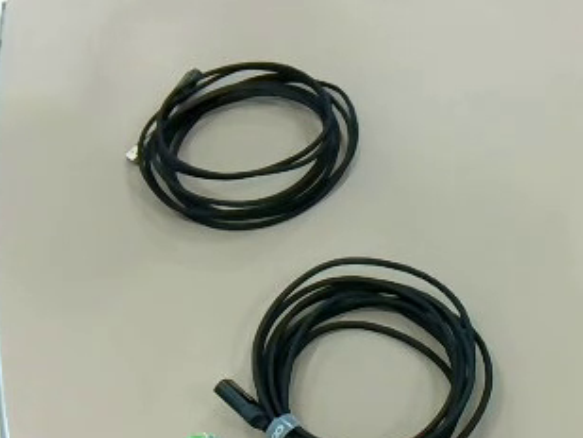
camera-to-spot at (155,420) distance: 396 mm
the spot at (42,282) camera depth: 469 mm
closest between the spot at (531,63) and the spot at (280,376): The spot at (280,376)
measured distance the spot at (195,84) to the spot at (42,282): 204 mm
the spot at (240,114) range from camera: 541 mm
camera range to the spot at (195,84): 559 mm
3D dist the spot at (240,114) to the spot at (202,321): 185 mm
